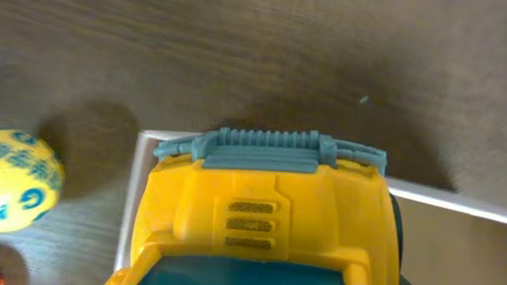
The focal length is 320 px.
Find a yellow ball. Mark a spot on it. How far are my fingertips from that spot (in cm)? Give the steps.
Where the fingertips would meet: pixel (249, 283), depth ≈ 9.5 cm
Yellow ball: pixel (2, 164), depth ≈ 18.1 cm
Ahead = object depth - fingertip depth = 18.1 - 9.5 = 8.6 cm
Right of the fingertips ≈ -14.4 cm
Down from the fingertips ≈ -3.7 cm
Total distance = √(ahead² + right² + down²) = √(8.6² + (-14.4)² + (-3.7)²) = 17.2 cm
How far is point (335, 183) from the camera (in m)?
0.07
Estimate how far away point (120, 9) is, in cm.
22.1
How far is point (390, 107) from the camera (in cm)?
21.4
